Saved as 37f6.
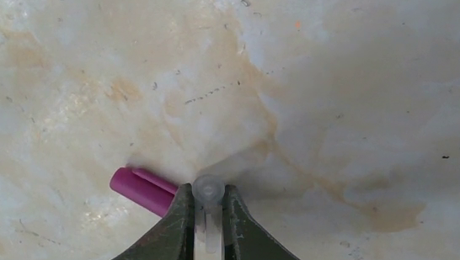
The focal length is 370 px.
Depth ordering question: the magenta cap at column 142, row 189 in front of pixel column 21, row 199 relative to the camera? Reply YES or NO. YES.
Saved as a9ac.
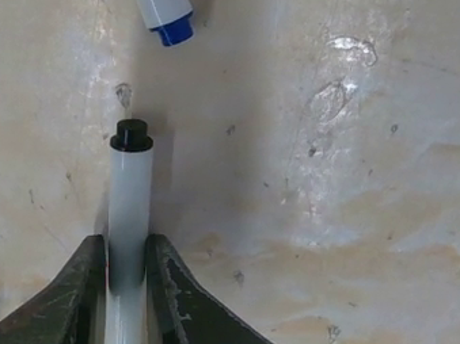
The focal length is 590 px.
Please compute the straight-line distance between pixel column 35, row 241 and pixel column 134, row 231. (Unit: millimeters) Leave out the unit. 31
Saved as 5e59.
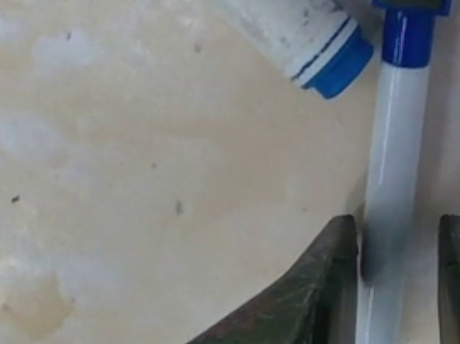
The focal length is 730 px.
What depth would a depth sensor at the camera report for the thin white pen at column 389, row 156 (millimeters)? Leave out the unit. 134
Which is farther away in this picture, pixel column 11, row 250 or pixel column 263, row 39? pixel column 11, row 250
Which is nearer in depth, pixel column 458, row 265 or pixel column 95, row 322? pixel column 458, row 265
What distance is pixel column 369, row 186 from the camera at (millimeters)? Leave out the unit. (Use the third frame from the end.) 131
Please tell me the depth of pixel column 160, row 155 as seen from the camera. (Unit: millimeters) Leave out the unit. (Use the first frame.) 153
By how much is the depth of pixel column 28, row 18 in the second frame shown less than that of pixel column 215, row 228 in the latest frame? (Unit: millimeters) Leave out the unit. 38
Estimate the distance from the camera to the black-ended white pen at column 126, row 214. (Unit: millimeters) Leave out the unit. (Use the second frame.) 135
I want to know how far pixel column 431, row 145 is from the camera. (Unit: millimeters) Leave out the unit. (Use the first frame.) 118
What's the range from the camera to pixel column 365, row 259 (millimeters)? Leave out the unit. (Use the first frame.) 144
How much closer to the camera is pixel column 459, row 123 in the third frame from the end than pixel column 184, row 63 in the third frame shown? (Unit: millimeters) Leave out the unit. 32
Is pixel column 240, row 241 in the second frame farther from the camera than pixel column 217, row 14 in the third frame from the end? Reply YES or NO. YES.
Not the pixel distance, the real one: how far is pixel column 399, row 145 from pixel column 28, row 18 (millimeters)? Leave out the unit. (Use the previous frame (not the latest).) 87
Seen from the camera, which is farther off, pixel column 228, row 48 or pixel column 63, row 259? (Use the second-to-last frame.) pixel column 63, row 259
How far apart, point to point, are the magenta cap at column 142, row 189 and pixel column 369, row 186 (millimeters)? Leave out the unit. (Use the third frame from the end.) 91
